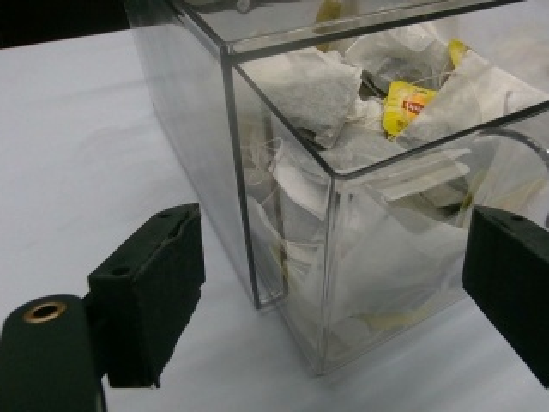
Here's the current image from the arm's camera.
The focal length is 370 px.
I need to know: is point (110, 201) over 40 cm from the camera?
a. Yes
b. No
b
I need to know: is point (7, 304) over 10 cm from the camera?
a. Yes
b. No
a
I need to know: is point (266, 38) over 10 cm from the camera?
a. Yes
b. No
b
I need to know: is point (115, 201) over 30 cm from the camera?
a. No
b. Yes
a
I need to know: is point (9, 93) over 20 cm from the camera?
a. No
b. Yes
b
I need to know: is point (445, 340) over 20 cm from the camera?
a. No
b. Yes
a
